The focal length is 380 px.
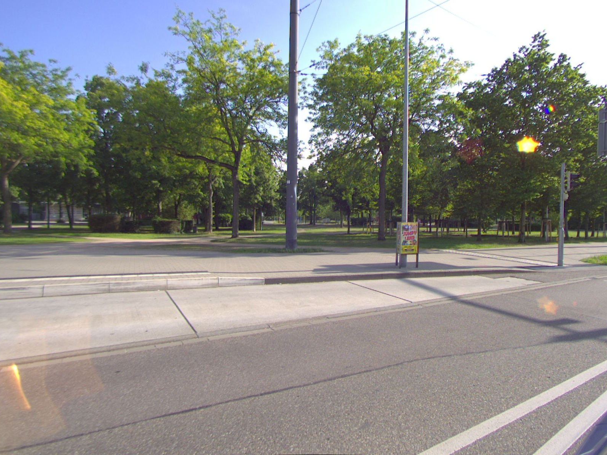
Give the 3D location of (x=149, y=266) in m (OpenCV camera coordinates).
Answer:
(-3.79, 0.93, 9.48)

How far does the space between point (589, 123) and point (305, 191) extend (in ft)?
154

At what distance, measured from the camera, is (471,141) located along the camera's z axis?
21.6 m

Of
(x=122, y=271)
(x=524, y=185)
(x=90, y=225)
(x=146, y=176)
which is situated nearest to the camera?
(x=122, y=271)

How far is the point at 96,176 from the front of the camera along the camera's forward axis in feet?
124

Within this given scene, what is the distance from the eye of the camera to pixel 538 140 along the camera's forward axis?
2094 cm

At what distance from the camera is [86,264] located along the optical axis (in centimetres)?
983

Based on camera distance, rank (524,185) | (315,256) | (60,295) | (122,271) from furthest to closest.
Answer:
(524,185)
(315,256)
(122,271)
(60,295)

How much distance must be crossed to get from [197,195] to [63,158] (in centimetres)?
1123

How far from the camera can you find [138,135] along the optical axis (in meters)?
22.4

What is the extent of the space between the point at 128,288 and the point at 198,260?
4087mm

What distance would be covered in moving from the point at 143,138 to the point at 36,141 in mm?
7010

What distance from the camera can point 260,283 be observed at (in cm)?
820

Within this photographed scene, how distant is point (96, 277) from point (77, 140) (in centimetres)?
2718

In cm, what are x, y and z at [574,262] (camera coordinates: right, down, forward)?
(974, 122, 1317)

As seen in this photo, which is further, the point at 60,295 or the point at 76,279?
the point at 76,279

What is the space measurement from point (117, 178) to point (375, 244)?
30.8 metres

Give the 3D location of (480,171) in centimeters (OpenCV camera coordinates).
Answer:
(1110, -341, 2321)

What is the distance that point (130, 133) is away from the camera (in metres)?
21.7

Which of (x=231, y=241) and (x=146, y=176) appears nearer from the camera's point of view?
(x=231, y=241)

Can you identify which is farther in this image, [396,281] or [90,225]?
[90,225]

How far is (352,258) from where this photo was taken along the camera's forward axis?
12.4 metres

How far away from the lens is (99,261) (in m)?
10.6
